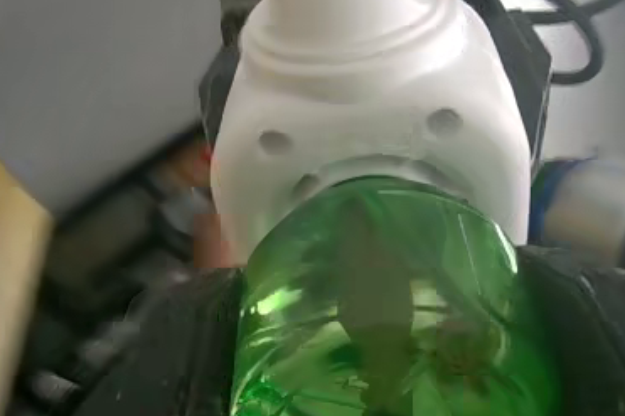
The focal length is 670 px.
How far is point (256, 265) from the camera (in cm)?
9.5
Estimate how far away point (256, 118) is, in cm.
10.3
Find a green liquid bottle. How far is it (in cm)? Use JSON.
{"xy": [398, 379], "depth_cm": 8.2}
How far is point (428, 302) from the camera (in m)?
0.080
